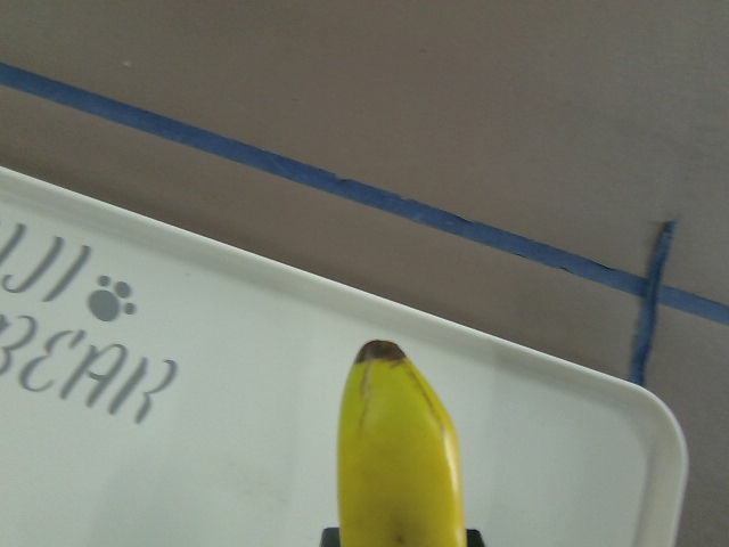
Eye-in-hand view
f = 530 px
Q: Depth of the point at <32, 508> from the viewer (centimeters)? A rough figure will do. Answer in JSON.
A: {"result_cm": 21}
Q: What's the distance from my viewpoint to the point at <661, 350> (centimeters)? A rough figure will do. Answer in JSON.
A: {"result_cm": 25}
Q: Is the point at <224, 109> nearer the camera than the point at <67, 530> is? Answer in JSON.
A: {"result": false}
Q: distance from camera to the point at <410, 227> (centimeters)? A rough figure will do. Answer in JSON.
A: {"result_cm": 25}
Q: Checking: how far is the point at <396, 137> from my camera right now (centimeters)? A rough figure will do. Answer in JSON.
A: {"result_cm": 25}
Q: The point at <18, 313> — depth (centimeters)? A rough figure will do. Answer in JSON.
A: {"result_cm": 22}
